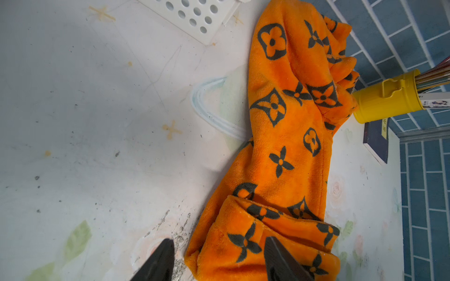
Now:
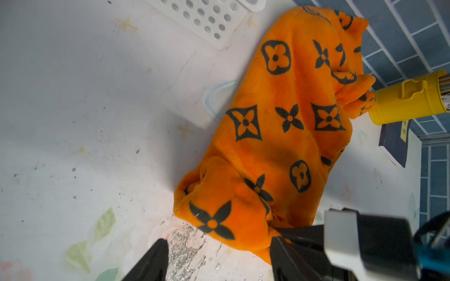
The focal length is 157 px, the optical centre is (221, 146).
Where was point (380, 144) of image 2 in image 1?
[364, 141]
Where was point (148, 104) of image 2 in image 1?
[129, 102]
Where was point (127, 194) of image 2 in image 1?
[105, 203]
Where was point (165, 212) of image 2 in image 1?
[151, 221]
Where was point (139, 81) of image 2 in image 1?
[117, 76]
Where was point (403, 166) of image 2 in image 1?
[386, 162]
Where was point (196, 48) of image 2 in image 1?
[181, 42]
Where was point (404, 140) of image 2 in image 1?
[385, 137]
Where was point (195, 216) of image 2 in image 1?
moved
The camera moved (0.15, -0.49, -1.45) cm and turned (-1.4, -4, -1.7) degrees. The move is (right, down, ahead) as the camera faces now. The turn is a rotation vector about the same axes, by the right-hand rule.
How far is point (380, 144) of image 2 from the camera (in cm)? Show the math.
In image 1: (364, 141)
Lens distortion: small
With the camera's turn undone = (364, 141) rotated by (1.4, 4, 1.7) degrees = (386, 141)
Shift in x = 386 − 380 = 6 px, too small to triangulate
Estimated depth ≈ 43.7 cm
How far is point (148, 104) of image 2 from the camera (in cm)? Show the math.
In image 1: (129, 102)
Lens distortion: small
With the camera's turn undone = (129, 102) rotated by (1.4, 4, 1.7) degrees = (144, 97)
Shift in y = 97 − 104 = -7 px, too small to triangulate
Estimated depth ≈ 19.4 cm
